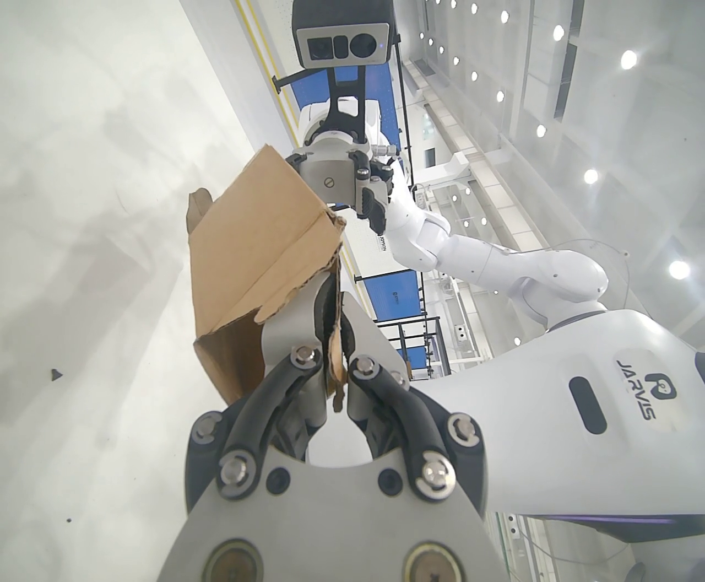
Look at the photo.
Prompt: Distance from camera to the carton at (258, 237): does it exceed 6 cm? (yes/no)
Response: yes

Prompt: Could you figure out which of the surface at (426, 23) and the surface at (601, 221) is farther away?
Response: the surface at (426, 23)

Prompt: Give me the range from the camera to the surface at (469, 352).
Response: 514 cm

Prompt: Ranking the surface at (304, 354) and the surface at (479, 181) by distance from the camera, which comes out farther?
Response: the surface at (479, 181)

